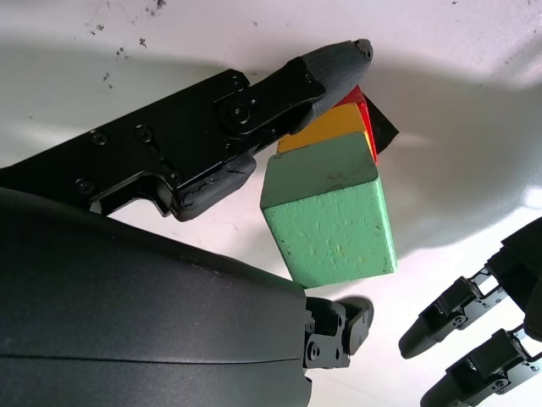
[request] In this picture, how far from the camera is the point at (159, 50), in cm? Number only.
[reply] 23.7
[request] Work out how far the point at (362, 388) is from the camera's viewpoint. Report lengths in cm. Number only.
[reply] 43.9
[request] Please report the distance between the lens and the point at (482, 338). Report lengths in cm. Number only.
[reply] 37.1
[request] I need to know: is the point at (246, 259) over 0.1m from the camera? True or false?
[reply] true
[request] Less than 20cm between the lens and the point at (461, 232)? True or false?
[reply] false
